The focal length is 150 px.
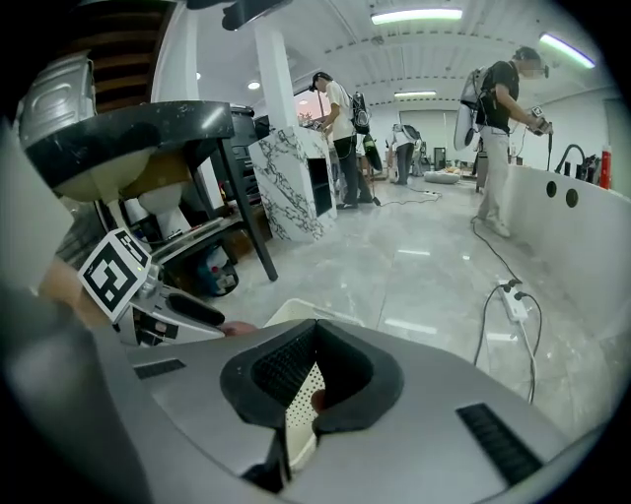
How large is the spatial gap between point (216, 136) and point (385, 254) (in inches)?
38.71

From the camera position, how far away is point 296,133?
2.572 feet

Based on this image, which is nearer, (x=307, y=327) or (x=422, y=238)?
(x=307, y=327)

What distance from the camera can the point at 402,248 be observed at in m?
0.855

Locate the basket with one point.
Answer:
(299, 404)

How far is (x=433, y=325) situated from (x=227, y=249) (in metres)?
1.243

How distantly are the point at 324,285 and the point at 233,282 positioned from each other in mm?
532

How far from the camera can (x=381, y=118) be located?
169.16 inches

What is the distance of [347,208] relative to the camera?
179.4 cm

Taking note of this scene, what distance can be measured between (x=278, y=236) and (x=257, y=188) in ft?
1.957

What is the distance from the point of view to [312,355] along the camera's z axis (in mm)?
96

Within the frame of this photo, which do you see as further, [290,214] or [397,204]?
[397,204]

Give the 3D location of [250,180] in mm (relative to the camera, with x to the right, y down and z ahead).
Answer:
(-666, -660, 1380)

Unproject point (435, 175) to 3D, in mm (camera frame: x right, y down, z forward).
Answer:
(2994, -1753, 2959)

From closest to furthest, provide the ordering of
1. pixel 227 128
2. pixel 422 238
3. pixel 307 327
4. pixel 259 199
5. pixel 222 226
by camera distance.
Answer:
pixel 307 327 → pixel 227 128 → pixel 222 226 → pixel 422 238 → pixel 259 199

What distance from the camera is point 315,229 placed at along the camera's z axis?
3.632 feet

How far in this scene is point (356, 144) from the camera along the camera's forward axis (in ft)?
4.538

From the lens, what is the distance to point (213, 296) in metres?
0.733
